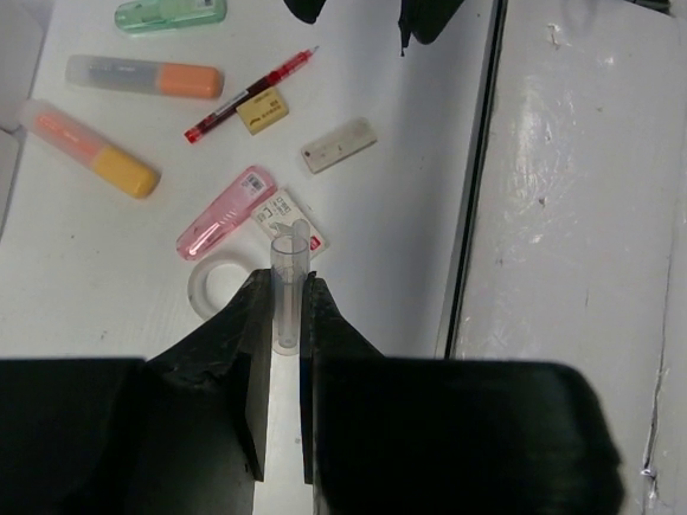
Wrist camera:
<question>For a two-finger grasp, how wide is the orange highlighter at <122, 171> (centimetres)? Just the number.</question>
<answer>2.6</answer>
